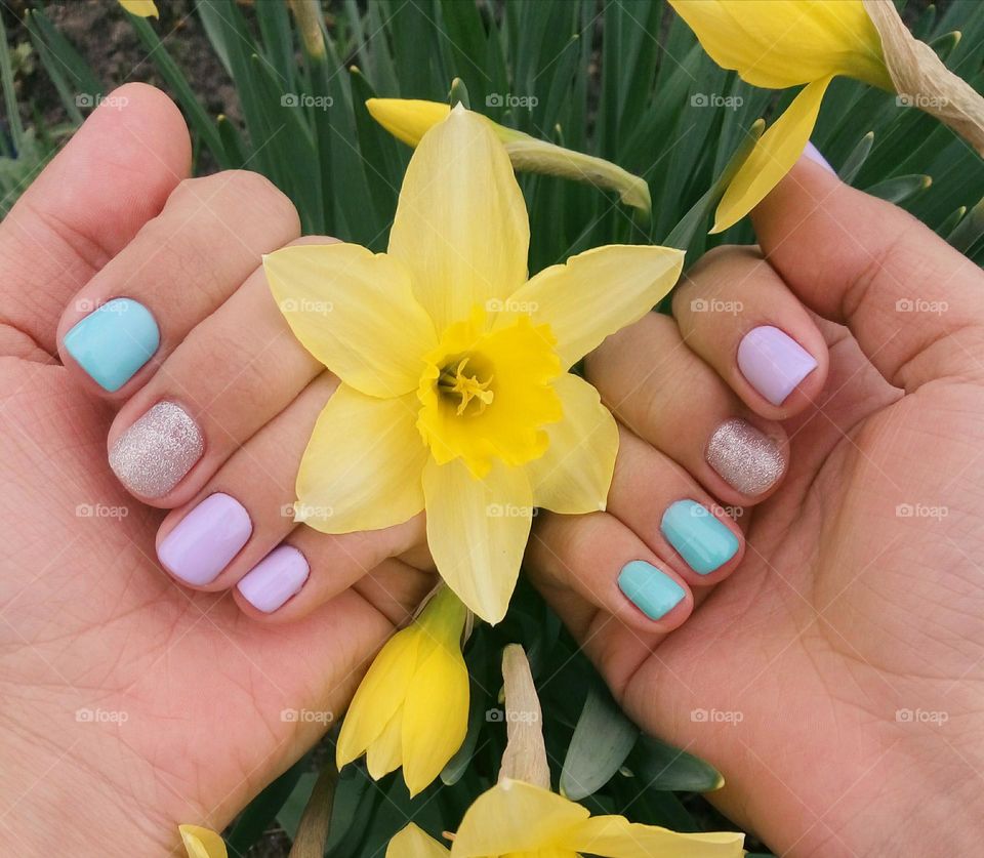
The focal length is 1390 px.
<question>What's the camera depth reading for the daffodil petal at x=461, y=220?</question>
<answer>21 cm</answer>
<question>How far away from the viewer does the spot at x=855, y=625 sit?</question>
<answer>22 cm</answer>
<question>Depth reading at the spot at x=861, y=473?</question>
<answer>22 cm</answer>
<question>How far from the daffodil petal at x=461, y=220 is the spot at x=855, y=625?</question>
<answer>9 cm</answer>
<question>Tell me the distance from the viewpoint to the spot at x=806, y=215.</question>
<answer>21 cm</answer>
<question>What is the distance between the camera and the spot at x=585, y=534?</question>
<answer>22 cm</answer>
